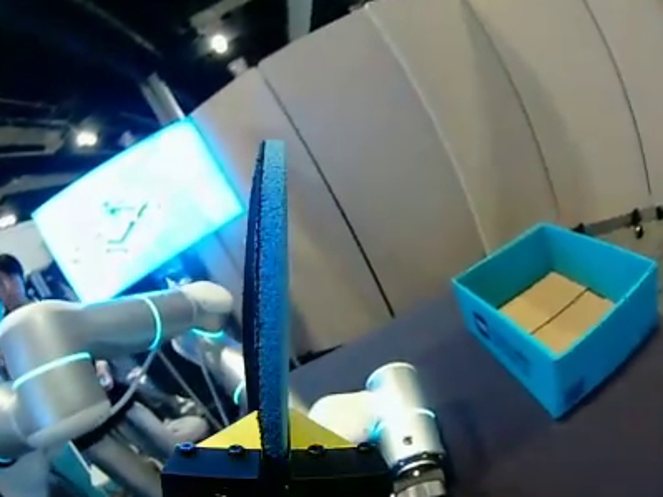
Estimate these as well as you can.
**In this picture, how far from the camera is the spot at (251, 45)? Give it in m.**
4.648 m

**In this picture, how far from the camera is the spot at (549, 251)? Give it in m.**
0.776 m

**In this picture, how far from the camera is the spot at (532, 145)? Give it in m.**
1.970 m

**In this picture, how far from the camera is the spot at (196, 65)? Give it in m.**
4.451 m

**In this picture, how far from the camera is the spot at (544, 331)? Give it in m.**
0.637 m

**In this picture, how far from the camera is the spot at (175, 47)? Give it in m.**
4.250 m

